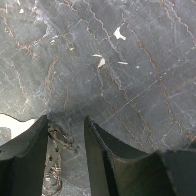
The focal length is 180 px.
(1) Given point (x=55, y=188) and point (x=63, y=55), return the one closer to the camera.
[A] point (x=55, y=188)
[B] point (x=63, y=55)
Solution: [B]
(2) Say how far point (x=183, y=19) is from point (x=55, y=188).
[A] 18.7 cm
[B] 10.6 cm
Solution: [A]
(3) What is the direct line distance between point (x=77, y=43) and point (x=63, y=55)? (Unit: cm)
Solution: 1.4 cm
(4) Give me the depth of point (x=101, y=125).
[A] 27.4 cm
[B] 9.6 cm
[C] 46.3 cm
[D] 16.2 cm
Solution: [D]
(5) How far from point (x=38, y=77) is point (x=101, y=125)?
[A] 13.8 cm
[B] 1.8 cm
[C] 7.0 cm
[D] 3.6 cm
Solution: [C]
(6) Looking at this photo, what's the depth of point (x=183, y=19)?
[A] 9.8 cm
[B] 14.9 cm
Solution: [B]
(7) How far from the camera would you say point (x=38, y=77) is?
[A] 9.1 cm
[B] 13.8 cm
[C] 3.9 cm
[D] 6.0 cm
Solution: [B]
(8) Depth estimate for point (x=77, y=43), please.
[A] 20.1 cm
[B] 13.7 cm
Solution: [B]
